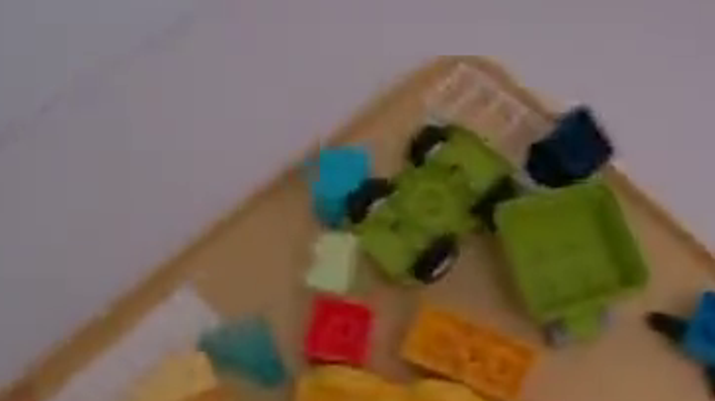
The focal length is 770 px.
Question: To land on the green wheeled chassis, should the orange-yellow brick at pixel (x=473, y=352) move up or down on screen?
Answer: up

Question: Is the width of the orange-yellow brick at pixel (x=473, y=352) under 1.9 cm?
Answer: no

